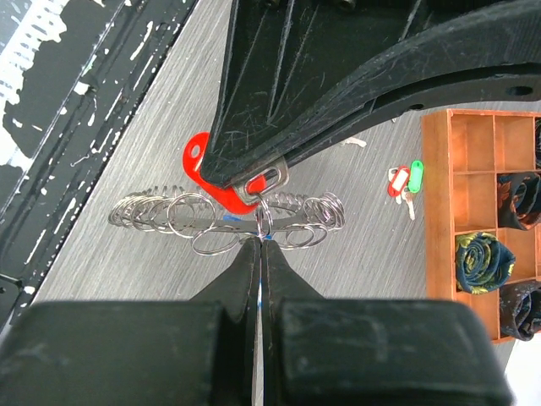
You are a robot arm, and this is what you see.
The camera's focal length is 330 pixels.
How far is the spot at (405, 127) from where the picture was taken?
19.1 in
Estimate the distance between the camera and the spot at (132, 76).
14.3 in
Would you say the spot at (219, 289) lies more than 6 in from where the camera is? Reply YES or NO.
NO
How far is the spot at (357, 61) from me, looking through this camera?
4.2 in
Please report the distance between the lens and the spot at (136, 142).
14.5 in
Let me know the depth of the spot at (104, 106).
14.0 in
